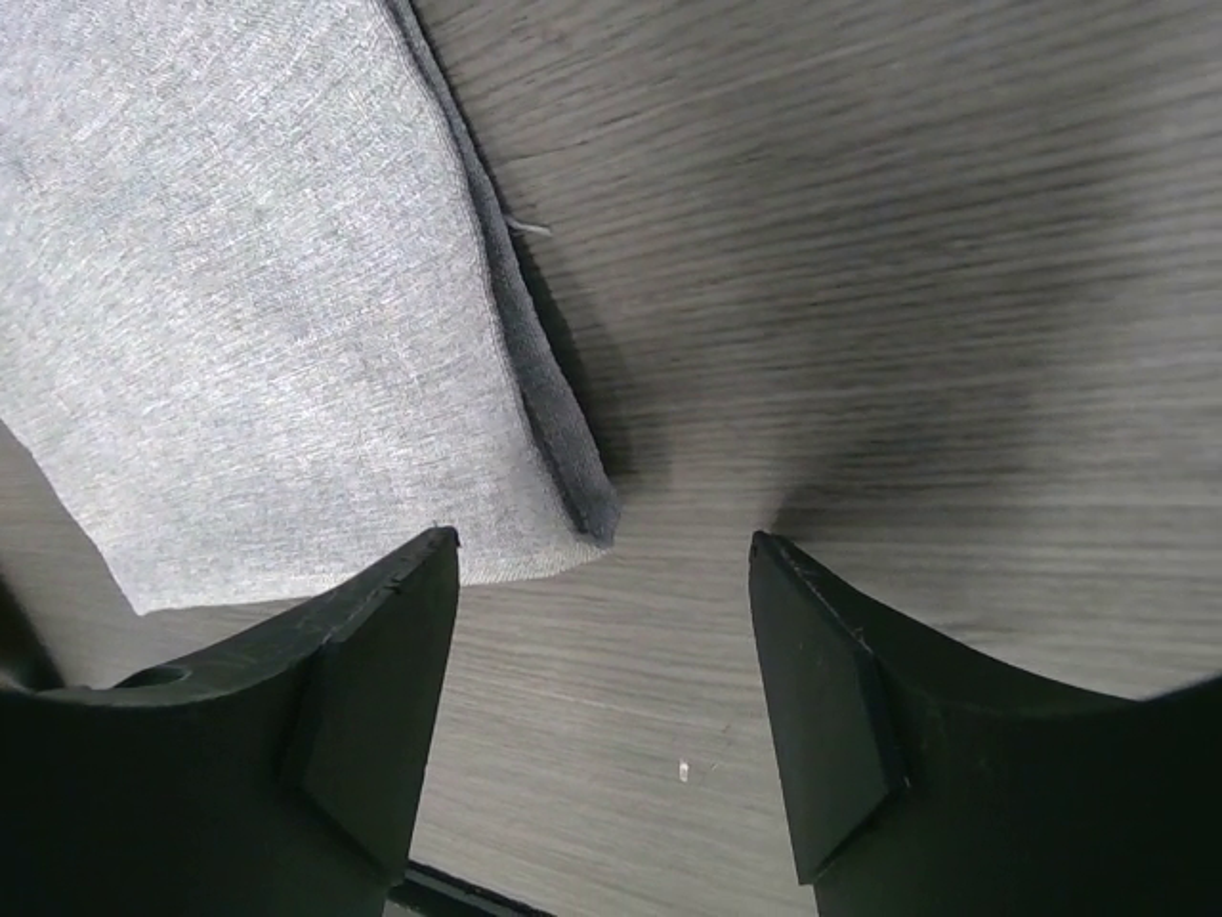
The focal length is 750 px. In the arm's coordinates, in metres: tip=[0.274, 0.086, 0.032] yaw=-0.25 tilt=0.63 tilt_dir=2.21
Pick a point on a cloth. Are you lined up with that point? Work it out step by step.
Cloth: at (277, 363)
Going straight down, the gripper lands at: (625, 523)
Gap right in the picture ≈ -0.106 m
Gap up in the picture ≈ 0.014 m
Picture right, in the arm's axes = (cos(yaw), sin(yaw)) = (cos(-0.25), sin(-0.25)) = (0.969, -0.247)
Picture up, in the arm's axes = (-sin(yaw), cos(yaw)) = (0.247, 0.969)
Move = gap right · picture right + gap up · picture up = -0.106 · (0.969, -0.247) + 0.014 · (0.247, 0.969) = (-0.099, 0.040) m
New position = tip + move = (0.274, 0.086) + (-0.099, 0.040) = (0.175, 0.126) m
Distance to move = √((-0.099)² + 0.040²) = 0.107 m
Lined up (within 0.02 m)? 0.107 ≥ 0.02, so no
